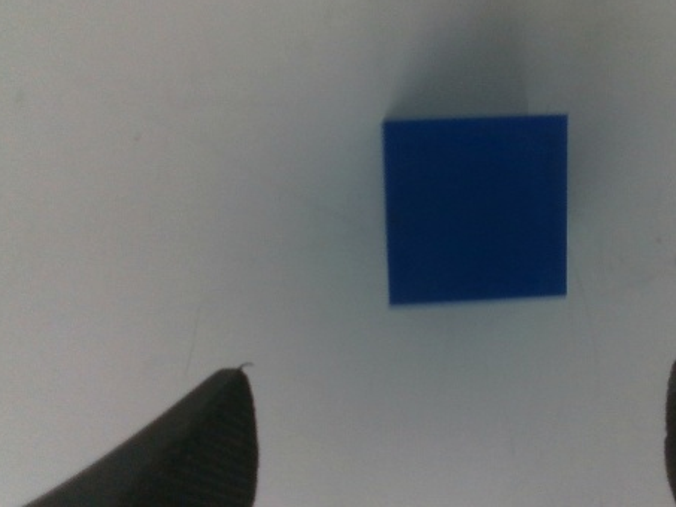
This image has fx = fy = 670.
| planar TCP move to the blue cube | right 0.7 cm and up 1.2 cm |
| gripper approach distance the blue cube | 7.8 cm |
